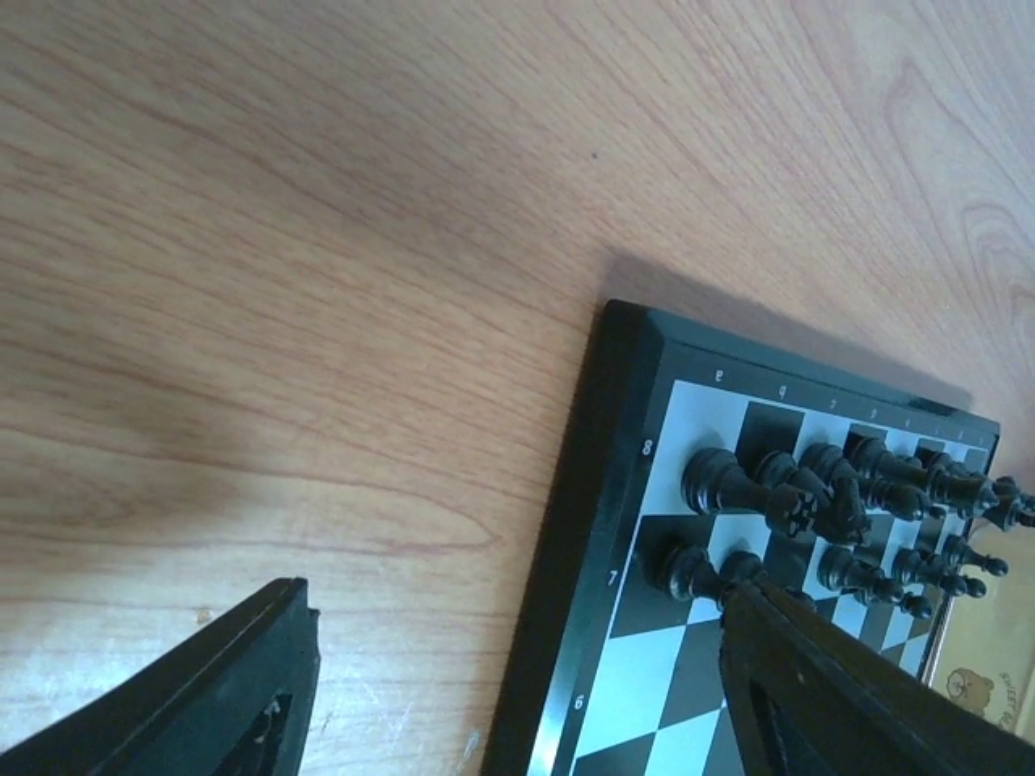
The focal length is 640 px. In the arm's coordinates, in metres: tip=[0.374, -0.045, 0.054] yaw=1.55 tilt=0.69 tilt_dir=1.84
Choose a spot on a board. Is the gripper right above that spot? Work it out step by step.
Board: pixel (612, 686)
Spot straight below the gripper: (392, 524)
Offset right in the picture: about 0.048 m
Offset up in the picture: about -0.053 m
Picture right, in the arm's axes = (cos(yaw), sin(yaw)) = (cos(1.55), sin(1.55)) = (0.021, 1.000)
Picture up, in the arm's axes = (-sin(yaw), cos(yaw)) = (-1.000, 0.021)
Move = offset right * picture right + offset up * picture up = 0.048 * (0.021, 1.000) + (-0.053) * (-1.000, 0.021) = (0.054, 0.047) m
New position = tip + move = (0.374, -0.045) + (0.054, 0.047) = (0.428, 0.002) m
Length of the move = sqrt(0.054^2 + 0.047^2) = 0.072 m
Lined up (within 0.02 m)? 0.072 >= 0.02, so no
